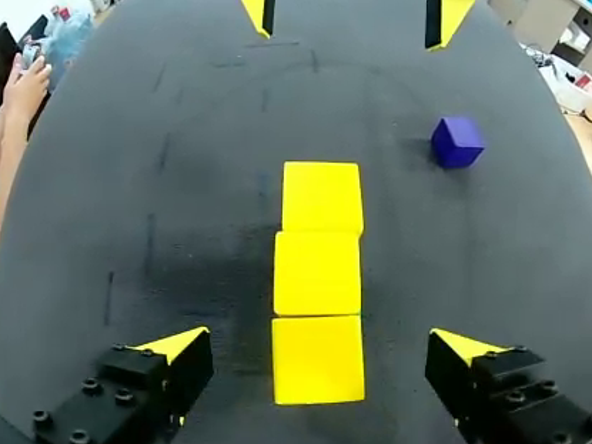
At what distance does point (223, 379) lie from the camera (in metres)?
0.168

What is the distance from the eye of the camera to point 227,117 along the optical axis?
24.4cm

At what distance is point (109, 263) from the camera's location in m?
0.196

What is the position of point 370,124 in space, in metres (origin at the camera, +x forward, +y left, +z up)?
(0.240, -0.062, 0.083)

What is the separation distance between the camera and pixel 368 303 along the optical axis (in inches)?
7.31

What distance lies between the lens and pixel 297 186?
117 millimetres

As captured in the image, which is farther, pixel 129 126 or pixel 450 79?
pixel 450 79

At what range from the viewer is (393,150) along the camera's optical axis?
9.06 inches

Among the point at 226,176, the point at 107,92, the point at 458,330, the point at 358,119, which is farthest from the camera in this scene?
the point at 107,92

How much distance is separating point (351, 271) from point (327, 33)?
300 millimetres

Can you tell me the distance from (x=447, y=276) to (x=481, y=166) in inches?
4.36

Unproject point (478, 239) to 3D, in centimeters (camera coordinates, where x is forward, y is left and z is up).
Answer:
(20.1, -14.0, -1.3)

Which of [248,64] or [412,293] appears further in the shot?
[248,64]

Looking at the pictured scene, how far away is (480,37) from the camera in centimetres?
31.2

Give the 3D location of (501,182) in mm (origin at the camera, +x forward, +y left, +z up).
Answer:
(220, -182, 36)

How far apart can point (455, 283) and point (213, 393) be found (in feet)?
0.594

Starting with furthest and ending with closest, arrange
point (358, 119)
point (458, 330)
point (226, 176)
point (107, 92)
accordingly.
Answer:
point (107, 92) > point (358, 119) > point (226, 176) > point (458, 330)

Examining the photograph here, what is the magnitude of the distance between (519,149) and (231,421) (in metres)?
0.344

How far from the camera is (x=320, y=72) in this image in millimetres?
266

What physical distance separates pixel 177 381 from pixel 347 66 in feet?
0.963

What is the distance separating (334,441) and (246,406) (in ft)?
0.198

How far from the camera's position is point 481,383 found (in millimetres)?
60

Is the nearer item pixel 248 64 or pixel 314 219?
pixel 314 219
